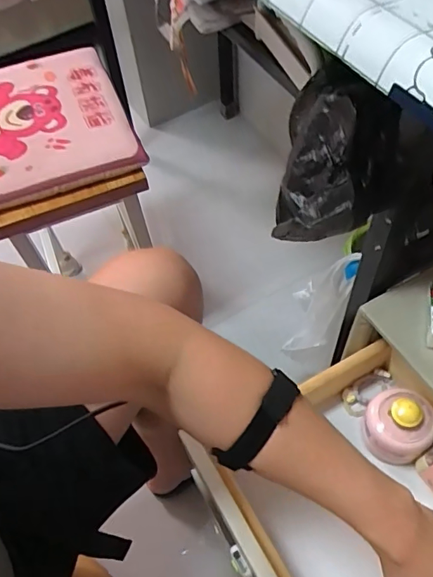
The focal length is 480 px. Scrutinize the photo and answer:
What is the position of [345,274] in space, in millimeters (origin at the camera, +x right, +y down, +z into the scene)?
(178, -18, 666)

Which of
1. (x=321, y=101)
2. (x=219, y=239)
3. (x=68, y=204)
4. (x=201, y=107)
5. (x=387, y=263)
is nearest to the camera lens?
(x=321, y=101)

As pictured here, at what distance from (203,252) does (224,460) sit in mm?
966

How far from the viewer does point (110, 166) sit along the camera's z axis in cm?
71.5

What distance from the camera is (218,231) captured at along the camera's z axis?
1.330 m

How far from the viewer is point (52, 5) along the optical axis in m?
1.699

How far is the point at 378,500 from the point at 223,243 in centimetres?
100.6

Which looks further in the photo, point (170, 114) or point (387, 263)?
point (170, 114)

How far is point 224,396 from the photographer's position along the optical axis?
32.5 cm

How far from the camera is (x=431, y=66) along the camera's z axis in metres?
0.343

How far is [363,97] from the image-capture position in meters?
0.423

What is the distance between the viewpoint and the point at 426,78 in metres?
0.344

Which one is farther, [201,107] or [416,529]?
[201,107]

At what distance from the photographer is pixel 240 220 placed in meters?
1.323

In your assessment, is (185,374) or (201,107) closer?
(185,374)

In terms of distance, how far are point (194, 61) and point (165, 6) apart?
0.368m

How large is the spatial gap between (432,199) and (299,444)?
0.299 m

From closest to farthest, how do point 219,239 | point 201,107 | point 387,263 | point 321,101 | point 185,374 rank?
1. point 185,374
2. point 321,101
3. point 387,263
4. point 219,239
5. point 201,107

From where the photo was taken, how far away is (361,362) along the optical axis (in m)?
0.590

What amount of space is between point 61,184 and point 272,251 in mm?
651

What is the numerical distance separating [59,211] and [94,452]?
0.367 meters

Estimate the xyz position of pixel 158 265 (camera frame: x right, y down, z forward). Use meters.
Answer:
(-0.067, -0.024, 0.550)

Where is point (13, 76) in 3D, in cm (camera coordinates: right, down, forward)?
(-35.3, -36.3, 87.7)
